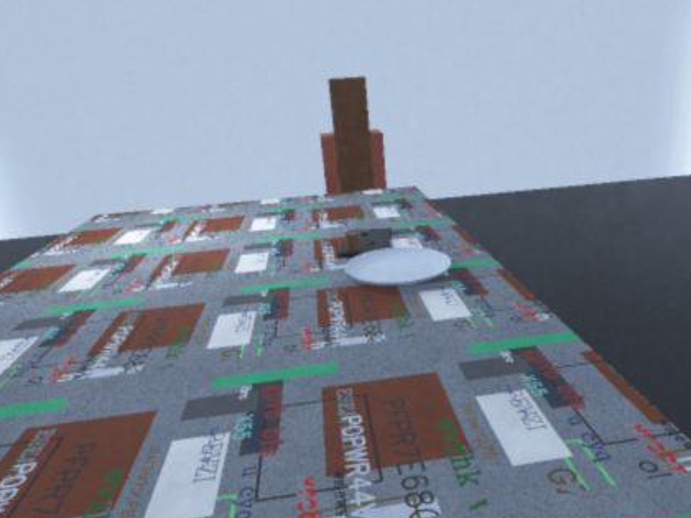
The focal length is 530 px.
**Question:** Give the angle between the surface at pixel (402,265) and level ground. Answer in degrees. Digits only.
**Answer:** 1

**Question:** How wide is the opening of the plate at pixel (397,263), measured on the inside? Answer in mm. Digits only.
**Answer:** 194

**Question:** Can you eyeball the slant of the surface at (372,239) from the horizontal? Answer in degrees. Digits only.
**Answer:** 0

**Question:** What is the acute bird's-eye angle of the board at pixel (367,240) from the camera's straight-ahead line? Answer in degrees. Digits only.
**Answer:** 9

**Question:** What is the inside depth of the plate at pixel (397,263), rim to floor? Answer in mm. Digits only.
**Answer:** 15

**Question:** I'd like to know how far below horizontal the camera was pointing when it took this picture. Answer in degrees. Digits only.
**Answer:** 18

